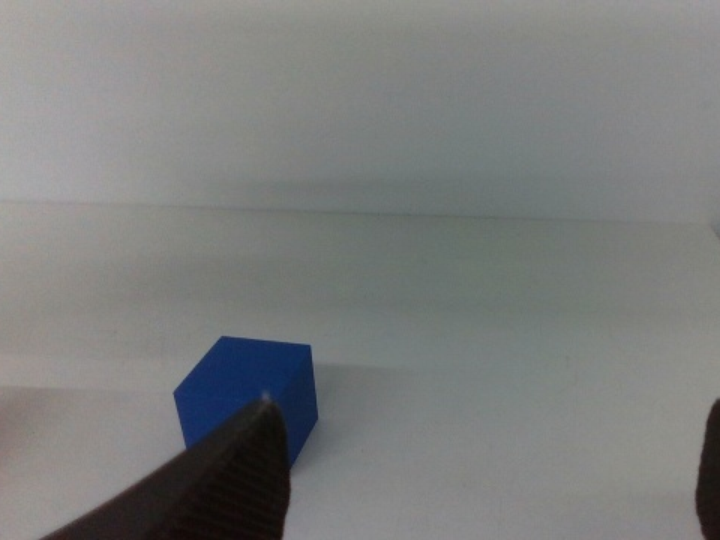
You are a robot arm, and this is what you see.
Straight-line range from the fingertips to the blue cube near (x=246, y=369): 252 mm.
